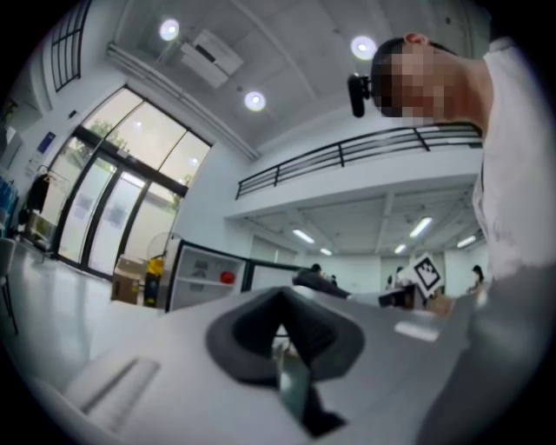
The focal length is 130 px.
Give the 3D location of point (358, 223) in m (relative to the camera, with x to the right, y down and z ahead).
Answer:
(2.072, 0.051, 3.135)

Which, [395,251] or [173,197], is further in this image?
[395,251]

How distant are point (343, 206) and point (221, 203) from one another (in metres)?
3.12

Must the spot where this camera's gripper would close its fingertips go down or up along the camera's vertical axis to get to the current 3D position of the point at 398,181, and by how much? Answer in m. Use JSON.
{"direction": "up", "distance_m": 0.586}

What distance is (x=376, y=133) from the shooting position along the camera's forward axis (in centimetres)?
188.2

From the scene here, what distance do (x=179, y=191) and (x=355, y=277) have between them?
7162 millimetres

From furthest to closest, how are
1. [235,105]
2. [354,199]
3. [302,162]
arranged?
[235,105] → [302,162] → [354,199]

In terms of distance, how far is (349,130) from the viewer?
2419mm

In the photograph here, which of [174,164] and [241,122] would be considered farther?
[241,122]

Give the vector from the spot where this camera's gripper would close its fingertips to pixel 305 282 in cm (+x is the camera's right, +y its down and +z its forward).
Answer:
(3.9, 5.7, 11.2)

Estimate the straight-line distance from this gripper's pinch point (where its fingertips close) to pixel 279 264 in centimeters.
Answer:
70.2

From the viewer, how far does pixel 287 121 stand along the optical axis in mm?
3698

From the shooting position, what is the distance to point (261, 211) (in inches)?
114.32

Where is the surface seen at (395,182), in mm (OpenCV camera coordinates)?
(1531, -513, 1353)

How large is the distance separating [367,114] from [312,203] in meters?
2.83

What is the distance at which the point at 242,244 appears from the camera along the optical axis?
387.9cm

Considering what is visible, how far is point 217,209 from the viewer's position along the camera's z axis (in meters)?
3.38

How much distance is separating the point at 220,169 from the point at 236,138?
116.5 centimetres

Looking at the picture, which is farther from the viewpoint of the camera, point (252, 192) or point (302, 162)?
point (252, 192)

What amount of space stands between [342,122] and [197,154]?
161.34 inches

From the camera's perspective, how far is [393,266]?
458.0 cm

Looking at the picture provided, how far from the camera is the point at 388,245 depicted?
4.01 m

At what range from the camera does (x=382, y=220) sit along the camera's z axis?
8.123 feet

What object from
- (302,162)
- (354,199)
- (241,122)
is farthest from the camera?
(241,122)

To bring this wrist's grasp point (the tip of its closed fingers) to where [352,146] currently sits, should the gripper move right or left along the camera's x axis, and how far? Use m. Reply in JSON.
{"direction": "right", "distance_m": 1.399}

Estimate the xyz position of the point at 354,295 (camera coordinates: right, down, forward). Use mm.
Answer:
(129, 126, 188)

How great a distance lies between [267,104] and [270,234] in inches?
171.92
